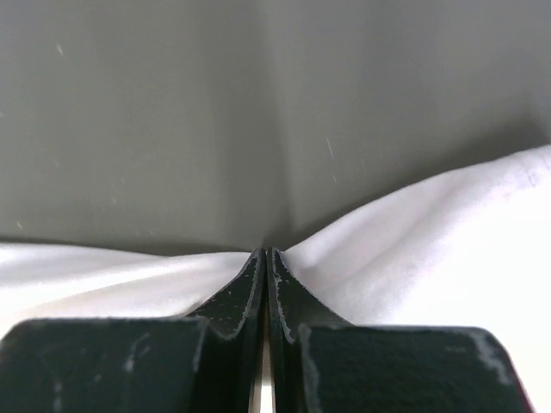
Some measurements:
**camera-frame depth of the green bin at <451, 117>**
I'd need a view that shows the green bin, and this one doesn't.

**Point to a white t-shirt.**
<430, 249>

